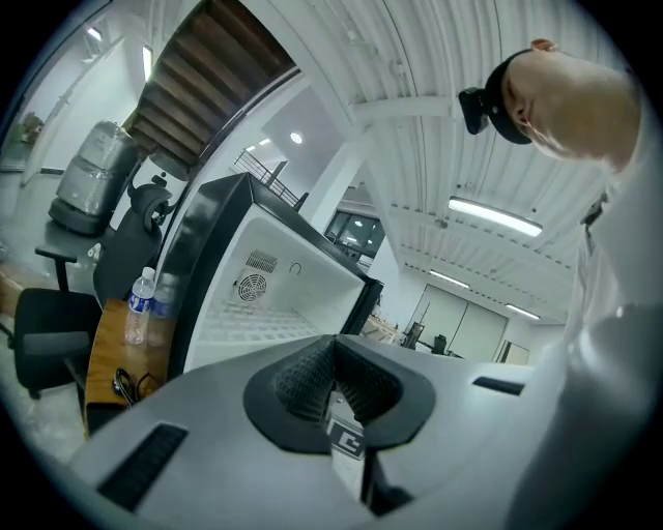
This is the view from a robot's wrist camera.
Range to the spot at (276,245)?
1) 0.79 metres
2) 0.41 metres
2
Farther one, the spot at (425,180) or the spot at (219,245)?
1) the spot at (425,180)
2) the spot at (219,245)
1
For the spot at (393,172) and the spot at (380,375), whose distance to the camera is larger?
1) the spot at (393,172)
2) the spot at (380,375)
1
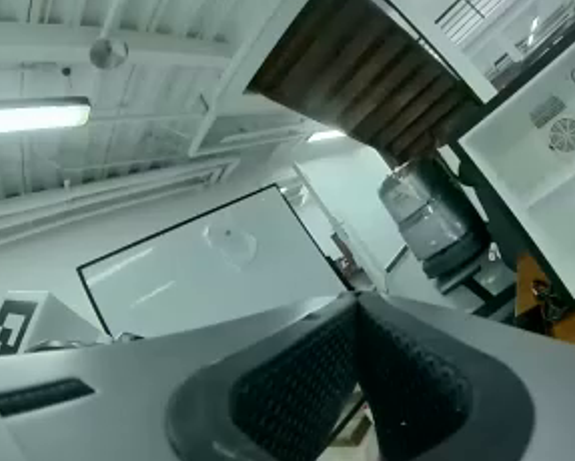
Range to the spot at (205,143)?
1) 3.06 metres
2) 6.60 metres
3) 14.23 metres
1
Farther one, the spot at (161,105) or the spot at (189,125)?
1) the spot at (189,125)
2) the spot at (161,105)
1
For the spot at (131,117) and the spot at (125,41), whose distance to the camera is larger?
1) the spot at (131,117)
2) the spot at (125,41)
1
